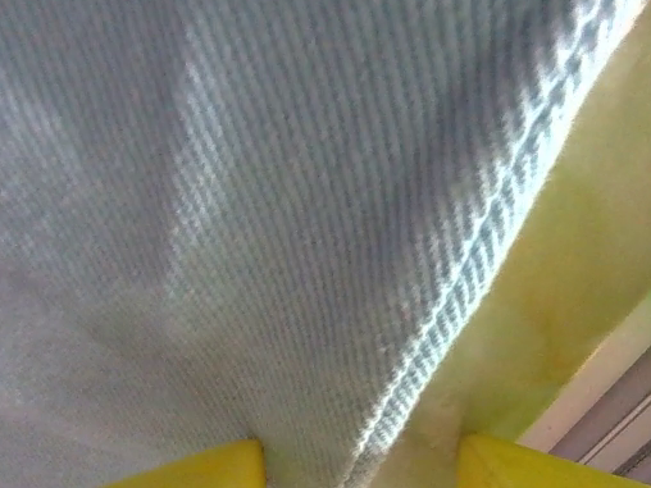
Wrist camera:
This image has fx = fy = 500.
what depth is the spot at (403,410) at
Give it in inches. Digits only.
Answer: 3
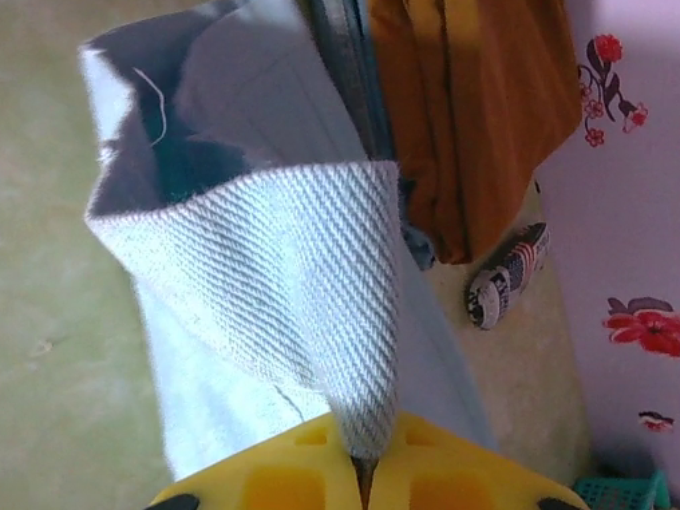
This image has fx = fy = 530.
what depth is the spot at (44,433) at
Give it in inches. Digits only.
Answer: 10
